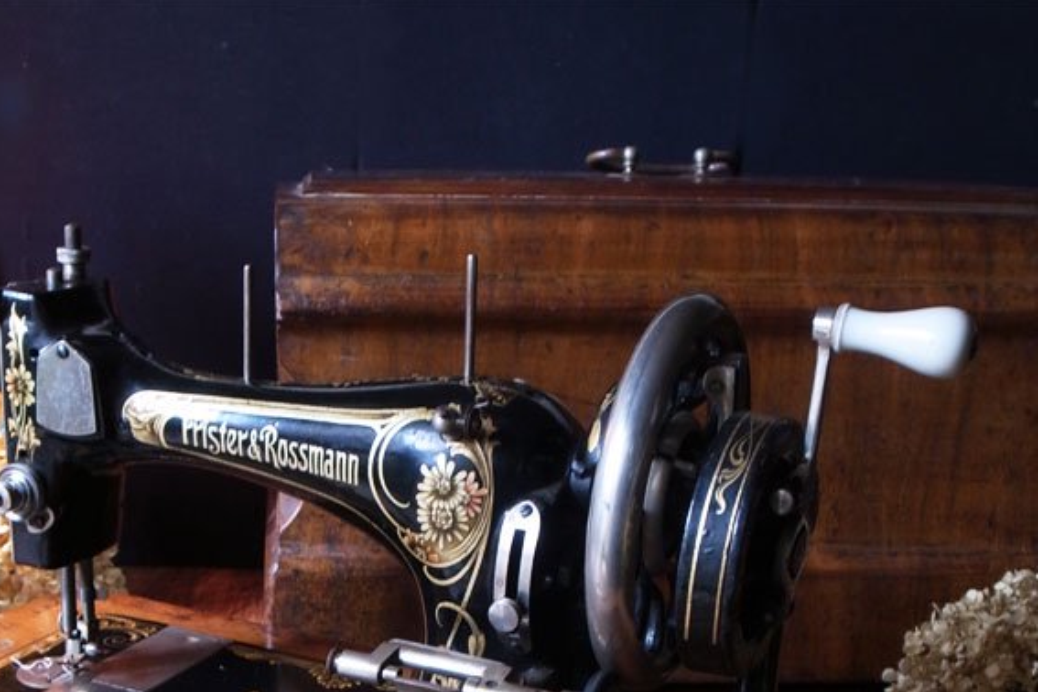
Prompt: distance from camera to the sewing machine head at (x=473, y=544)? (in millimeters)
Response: Estimated at 916 mm.

